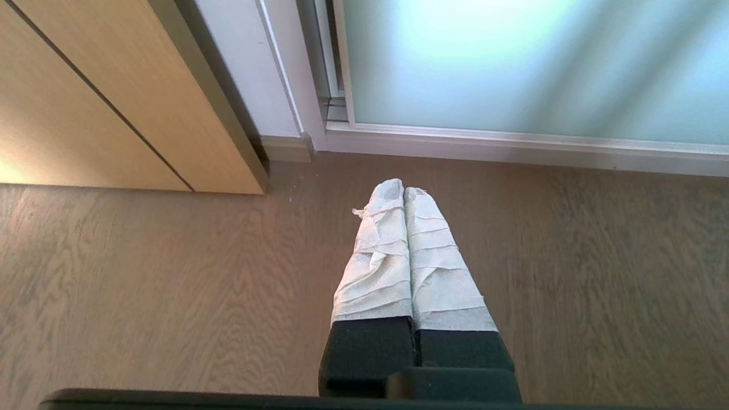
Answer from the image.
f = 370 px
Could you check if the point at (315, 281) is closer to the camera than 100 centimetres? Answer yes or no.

yes

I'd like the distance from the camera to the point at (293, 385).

about 62.5 centimetres

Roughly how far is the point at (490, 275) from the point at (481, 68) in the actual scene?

about 37.3 centimetres

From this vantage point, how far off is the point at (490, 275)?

about 70.0 centimetres

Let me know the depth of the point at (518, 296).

about 68.3 centimetres

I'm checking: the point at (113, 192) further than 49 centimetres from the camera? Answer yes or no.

yes

